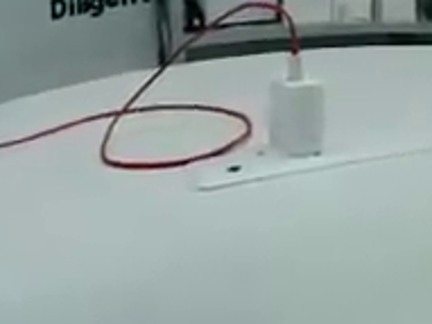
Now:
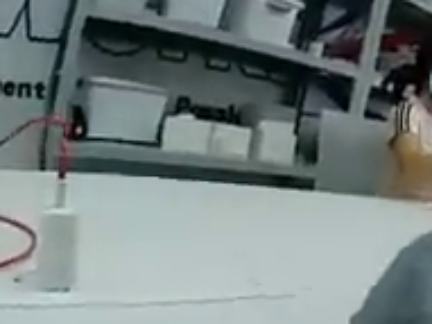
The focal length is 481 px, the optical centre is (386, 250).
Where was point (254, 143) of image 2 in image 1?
[375, 6]
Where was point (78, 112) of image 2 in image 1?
[191, 5]
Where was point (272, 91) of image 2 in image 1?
out of view
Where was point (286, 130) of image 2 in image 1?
out of view
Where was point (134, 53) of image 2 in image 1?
out of view
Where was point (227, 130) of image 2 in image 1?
out of view
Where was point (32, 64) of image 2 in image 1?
out of view
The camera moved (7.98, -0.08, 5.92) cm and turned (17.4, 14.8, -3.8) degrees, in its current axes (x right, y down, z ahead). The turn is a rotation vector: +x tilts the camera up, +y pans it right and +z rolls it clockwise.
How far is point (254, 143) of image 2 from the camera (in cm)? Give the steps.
Match in image 1: (375, 6)
Lens distortion: too large to triangulate
Estimated depth ≈ 247.3 cm
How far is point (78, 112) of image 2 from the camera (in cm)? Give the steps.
Match in image 1: (191, 5)
Lens distortion: too large to triangulate
Estimated depth ≈ 181.1 cm
